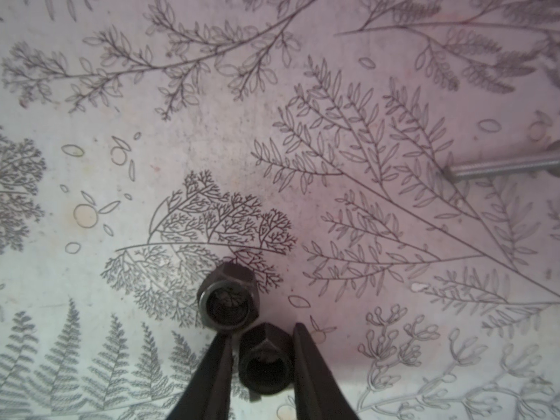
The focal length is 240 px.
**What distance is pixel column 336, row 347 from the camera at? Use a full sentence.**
Along the camera's viewing axis, pixel column 336, row 347 is 102 millimeters out.

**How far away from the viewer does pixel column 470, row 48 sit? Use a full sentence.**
Relative to the camera, pixel column 470, row 48 sits at a depth of 82 millimeters.

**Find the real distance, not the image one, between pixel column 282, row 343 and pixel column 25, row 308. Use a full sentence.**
A string stretched from pixel column 282, row 343 to pixel column 25, row 308 would measure 108 millimeters.

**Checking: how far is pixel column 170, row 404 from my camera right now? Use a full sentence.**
The photo places pixel column 170, row 404 at a depth of 103 millimeters.

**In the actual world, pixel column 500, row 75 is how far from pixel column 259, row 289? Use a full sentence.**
Pixel column 259, row 289 lies at a distance from pixel column 500, row 75 of about 110 millimeters.

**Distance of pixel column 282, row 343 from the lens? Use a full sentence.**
Pixel column 282, row 343 lies at roughly 92 millimeters from the camera.

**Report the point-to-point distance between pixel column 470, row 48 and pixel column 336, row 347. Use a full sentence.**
The actual distance between pixel column 470, row 48 and pixel column 336, row 347 is close to 113 millimeters.

